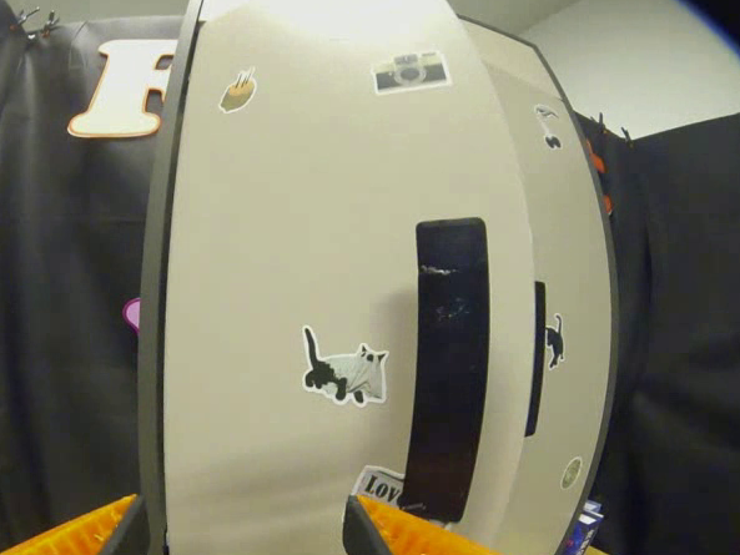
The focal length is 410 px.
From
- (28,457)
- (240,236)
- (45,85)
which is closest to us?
(240,236)

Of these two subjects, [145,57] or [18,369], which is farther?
[145,57]

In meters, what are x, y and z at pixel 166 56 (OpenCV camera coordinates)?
(-0.353, -0.533, 0.621)

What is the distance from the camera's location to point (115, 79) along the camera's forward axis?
22.59 inches

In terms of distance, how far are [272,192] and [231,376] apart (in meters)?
0.138

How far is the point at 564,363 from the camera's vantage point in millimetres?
356

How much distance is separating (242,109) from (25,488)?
0.731 metres

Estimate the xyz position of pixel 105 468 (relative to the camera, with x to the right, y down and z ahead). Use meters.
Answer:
(-0.436, 0.371, 0.497)

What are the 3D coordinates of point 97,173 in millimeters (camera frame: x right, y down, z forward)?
(-443, -224, 550)

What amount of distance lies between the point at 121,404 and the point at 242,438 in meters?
0.456

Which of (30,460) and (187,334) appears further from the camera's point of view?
(30,460)

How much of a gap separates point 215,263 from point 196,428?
0.133 meters

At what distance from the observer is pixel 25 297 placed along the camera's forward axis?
0.470 metres

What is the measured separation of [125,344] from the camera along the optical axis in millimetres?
545

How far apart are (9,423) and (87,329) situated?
236 millimetres

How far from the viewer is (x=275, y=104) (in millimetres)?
260

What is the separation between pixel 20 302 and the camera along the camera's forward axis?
0.463m

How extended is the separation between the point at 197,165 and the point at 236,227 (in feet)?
0.258

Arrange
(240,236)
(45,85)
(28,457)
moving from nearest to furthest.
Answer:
(240,236), (28,457), (45,85)

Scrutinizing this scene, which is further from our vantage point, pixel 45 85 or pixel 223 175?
pixel 45 85

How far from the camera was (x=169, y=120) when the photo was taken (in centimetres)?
29.7

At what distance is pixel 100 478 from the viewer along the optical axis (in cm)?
48.9

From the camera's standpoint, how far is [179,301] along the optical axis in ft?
0.858
